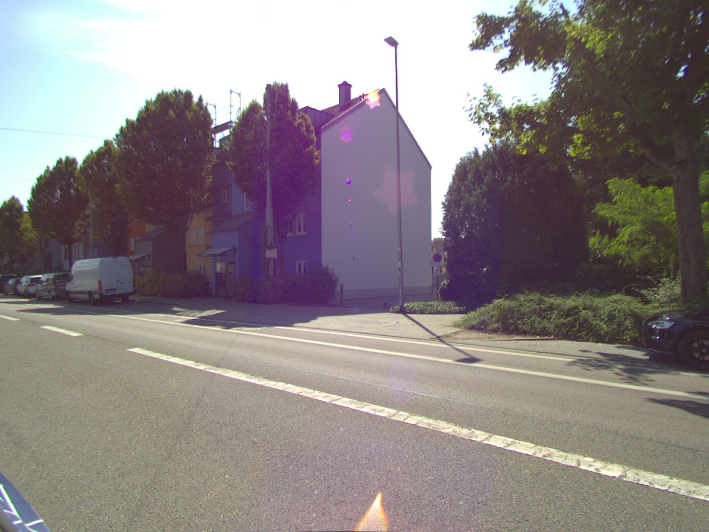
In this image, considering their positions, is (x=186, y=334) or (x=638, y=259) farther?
(x=638, y=259)

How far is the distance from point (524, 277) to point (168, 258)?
2708 centimetres

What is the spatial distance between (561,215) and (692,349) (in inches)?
319

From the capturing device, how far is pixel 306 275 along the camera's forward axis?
24.0 metres

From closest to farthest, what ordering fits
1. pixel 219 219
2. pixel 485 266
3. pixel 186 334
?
pixel 186 334
pixel 485 266
pixel 219 219

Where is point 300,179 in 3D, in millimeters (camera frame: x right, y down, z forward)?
(-2564, -4009, 21050)

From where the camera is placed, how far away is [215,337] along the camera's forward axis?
10.6m

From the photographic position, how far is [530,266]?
50.7 ft

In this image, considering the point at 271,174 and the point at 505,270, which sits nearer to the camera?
the point at 505,270

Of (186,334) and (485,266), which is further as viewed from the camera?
(485,266)

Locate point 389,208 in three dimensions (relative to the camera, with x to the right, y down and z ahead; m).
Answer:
(2.28, -3.70, 29.13)

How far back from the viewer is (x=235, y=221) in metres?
27.6

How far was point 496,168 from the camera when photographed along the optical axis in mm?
16165

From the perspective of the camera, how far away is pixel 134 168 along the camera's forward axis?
1055 inches

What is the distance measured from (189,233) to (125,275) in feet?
31.9

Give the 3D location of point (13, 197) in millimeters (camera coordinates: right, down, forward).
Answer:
(-43167, -8351, 55430)

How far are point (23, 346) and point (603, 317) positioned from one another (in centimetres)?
1276

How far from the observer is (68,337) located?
10164mm

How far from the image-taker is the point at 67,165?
1698 inches

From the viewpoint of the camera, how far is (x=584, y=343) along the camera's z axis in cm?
995

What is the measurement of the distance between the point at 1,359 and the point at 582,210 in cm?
1709

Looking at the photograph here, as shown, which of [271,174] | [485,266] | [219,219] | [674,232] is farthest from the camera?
[219,219]

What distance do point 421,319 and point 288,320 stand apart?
4.71 metres
